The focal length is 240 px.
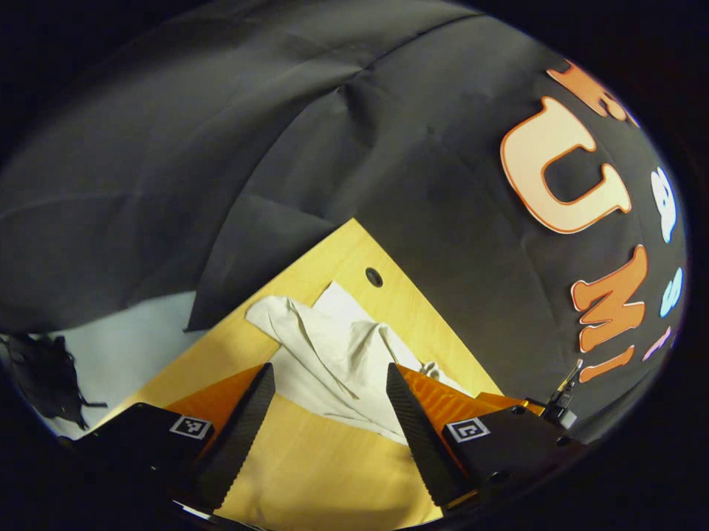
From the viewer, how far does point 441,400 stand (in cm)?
9.4

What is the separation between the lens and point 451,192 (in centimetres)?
48.3

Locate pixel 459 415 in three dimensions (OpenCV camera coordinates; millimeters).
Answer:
(49, 74, 77)

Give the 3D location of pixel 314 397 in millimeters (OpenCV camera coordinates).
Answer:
(-49, 204, 271)

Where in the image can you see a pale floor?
[125,339]

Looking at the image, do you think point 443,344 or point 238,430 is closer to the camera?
point 238,430

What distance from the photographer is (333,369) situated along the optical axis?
0.977 feet

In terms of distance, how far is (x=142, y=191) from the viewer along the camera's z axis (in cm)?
27.1

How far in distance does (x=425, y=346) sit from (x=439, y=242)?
0.31m

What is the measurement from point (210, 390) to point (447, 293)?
670 mm

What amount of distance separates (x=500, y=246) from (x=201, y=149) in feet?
2.22

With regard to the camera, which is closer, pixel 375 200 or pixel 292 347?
pixel 292 347

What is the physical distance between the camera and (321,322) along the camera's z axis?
0.35 m

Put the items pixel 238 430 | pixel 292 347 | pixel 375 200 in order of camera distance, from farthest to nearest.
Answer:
pixel 375 200, pixel 292 347, pixel 238 430

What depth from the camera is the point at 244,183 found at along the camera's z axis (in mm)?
453

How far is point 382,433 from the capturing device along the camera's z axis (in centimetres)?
29.8

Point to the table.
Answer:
(317,458)

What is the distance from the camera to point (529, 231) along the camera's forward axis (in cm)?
43.9

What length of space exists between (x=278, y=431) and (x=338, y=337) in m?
0.19
